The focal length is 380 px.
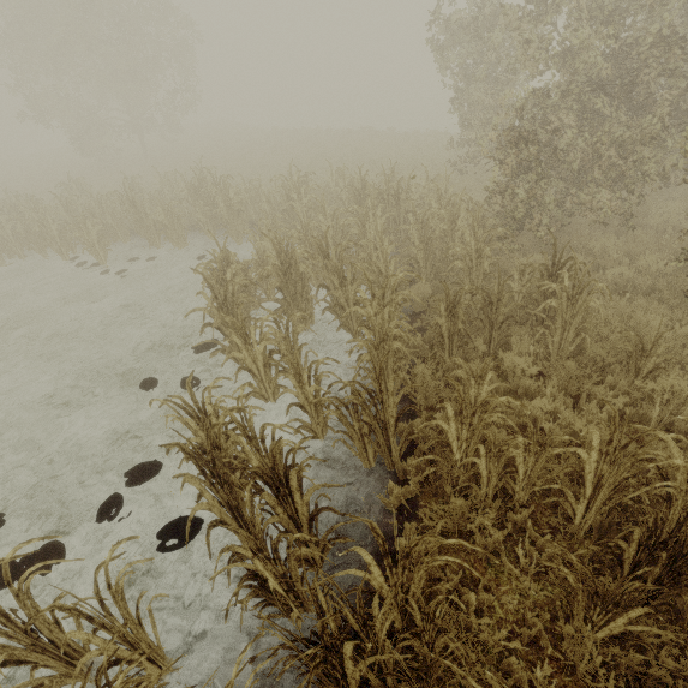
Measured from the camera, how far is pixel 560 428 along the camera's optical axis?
4.75m

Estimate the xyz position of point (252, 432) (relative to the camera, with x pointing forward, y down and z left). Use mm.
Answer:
(3963, 920, 943)

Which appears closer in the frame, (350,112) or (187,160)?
(187,160)

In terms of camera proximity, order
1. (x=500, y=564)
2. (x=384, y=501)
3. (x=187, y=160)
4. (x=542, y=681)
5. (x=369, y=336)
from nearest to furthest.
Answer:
(x=542, y=681) < (x=500, y=564) < (x=384, y=501) < (x=369, y=336) < (x=187, y=160)

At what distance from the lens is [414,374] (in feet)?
17.9

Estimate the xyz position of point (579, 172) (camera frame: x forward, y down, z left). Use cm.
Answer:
(810, -359, -493)

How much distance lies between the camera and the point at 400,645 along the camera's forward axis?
104 inches

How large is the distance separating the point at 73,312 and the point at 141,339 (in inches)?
119

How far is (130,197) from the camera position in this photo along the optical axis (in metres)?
12.6

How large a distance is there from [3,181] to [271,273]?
106 feet

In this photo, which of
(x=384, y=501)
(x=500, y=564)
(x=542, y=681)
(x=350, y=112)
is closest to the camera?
(x=542, y=681)

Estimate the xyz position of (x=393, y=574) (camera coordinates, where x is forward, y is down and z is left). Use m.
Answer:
(2.67, 1.61, -0.34)

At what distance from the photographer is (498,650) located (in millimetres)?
3031

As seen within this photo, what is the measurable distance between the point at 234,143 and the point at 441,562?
105 feet

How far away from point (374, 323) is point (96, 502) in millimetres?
4585

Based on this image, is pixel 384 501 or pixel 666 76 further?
pixel 666 76

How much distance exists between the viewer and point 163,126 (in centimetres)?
3010

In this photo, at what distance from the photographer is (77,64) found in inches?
857

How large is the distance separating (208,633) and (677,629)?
4159 mm

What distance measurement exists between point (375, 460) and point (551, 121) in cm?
727

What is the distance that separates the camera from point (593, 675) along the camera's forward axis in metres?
3.03

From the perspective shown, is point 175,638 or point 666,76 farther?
point 666,76
